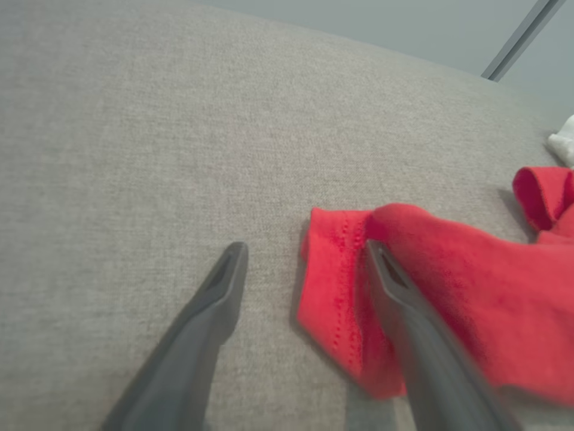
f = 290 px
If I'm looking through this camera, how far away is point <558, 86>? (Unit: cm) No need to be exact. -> Approx. 71 centimeters
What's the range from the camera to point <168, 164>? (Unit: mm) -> Approx. 118 millimeters
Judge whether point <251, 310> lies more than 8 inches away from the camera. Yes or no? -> No
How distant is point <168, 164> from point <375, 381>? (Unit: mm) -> Approx. 106 millimeters
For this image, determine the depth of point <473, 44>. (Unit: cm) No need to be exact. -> Approx. 60 centimeters
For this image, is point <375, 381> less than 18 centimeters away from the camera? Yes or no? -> Yes
